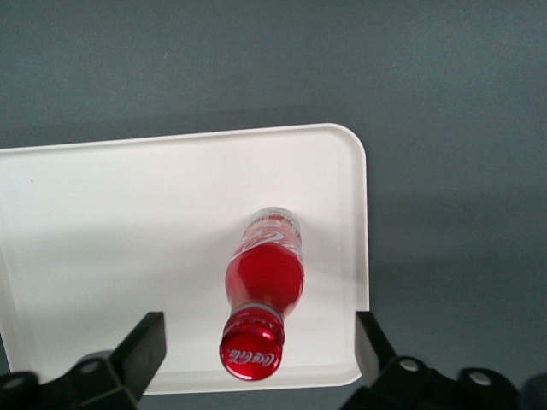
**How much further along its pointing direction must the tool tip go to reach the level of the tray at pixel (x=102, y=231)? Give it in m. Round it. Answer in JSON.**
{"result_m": 0.17}

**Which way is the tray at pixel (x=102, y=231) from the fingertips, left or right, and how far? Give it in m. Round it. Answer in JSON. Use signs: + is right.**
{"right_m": -0.16}

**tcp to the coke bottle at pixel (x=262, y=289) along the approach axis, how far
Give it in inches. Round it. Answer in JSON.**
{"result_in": 1}

